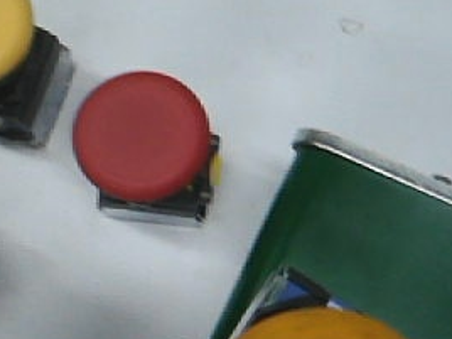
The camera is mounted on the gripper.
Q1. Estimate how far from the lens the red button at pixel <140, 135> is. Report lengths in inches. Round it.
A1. Roughly 9 inches.

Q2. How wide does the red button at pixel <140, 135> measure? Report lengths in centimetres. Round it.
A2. 4 centimetres, roughly.

